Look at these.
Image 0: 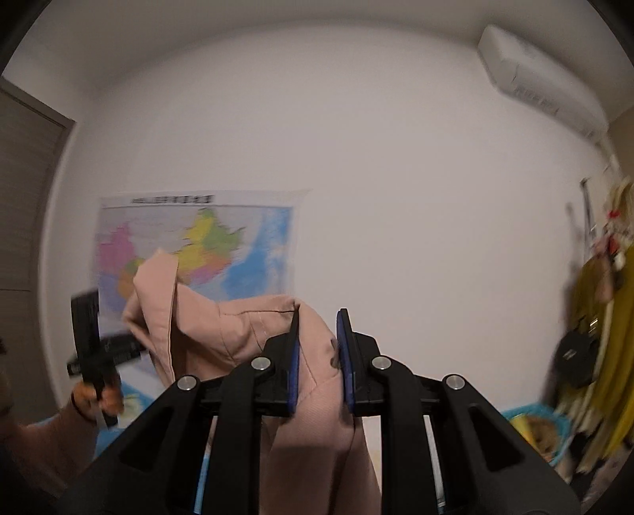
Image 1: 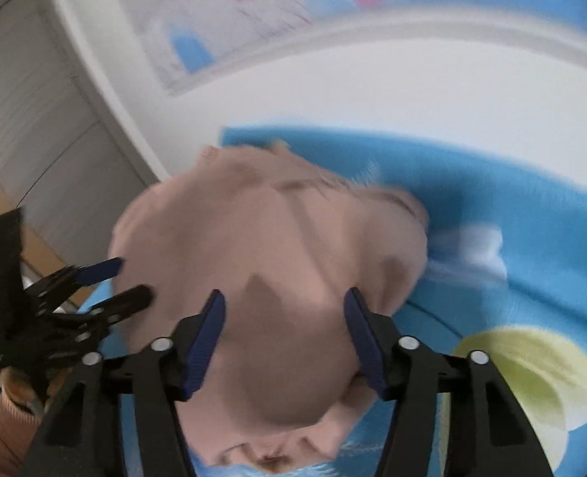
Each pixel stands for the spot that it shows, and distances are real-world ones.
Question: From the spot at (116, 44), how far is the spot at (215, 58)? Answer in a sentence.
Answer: I'd say 52.8 cm.

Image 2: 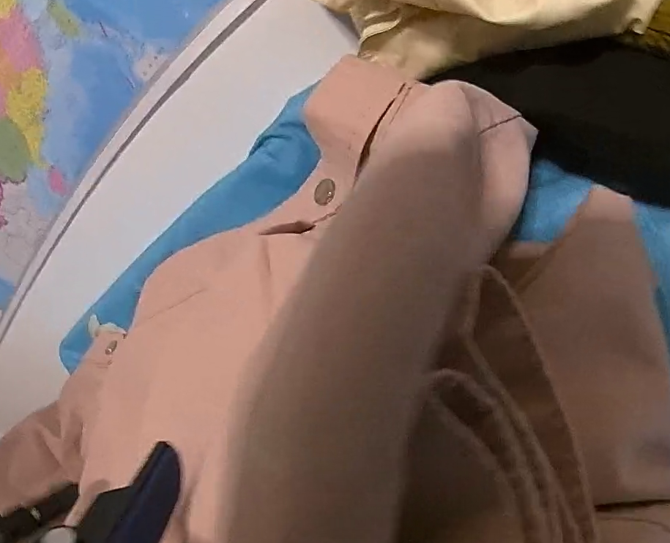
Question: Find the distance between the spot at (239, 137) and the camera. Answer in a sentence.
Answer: I'd estimate 34.0 cm.

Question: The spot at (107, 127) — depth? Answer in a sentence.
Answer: I'd estimate 36.6 cm.

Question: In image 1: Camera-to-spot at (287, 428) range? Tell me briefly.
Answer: Roughly 9.6 cm from the viewpoint.

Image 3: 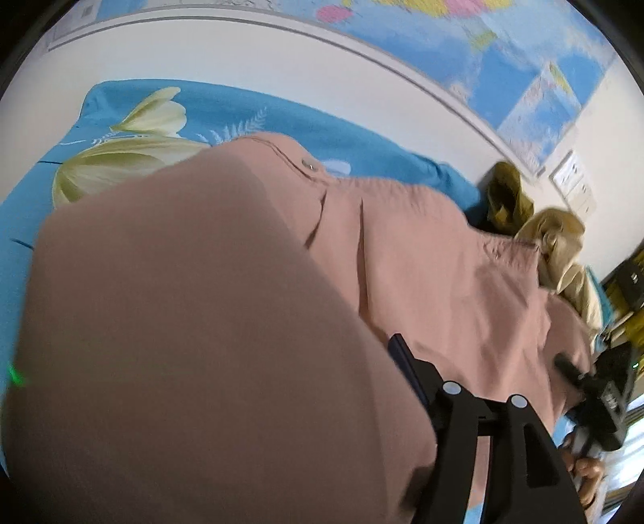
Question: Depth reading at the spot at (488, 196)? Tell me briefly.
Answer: About 33.1 cm from the camera.

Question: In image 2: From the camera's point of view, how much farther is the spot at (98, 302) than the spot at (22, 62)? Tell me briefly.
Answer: Just about 18.2 cm.

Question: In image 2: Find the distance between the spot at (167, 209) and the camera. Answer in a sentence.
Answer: That's 39.8 cm.

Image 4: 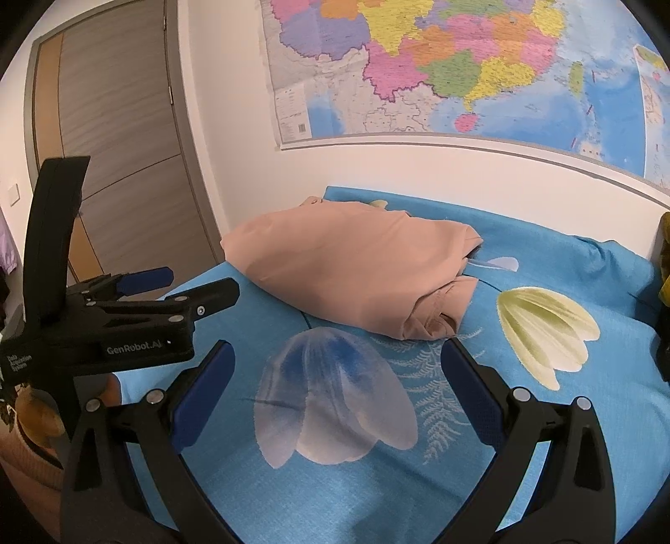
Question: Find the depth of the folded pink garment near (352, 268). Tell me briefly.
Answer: Close to 25.2 cm.

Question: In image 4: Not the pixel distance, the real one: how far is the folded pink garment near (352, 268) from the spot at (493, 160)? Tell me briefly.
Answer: Approximately 25.5 cm.

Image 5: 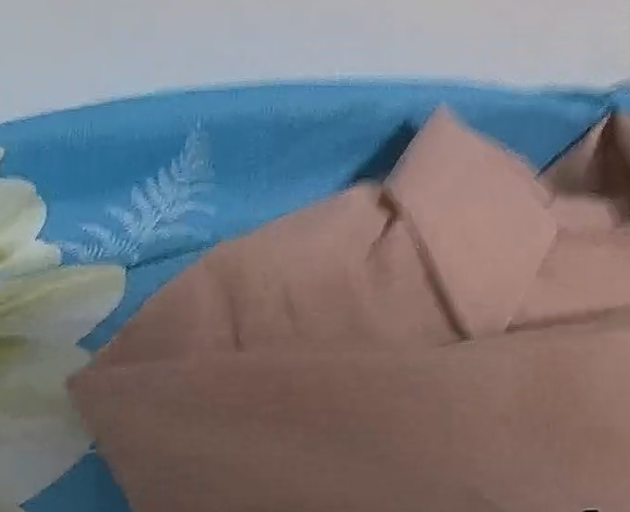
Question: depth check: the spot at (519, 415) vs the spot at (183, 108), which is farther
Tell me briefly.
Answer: The spot at (183, 108), I'd say.

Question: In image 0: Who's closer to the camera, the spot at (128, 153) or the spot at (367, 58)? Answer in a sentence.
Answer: It looks like the spot at (367, 58) is nearer.

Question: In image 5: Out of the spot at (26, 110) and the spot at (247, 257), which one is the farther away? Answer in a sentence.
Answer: It's the spot at (26, 110).

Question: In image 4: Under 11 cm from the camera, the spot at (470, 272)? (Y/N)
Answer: N.

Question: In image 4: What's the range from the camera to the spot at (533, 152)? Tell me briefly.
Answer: Somewhere near 23.6 cm.

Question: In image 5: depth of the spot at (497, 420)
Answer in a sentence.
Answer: I'd estimate 15.0 cm.

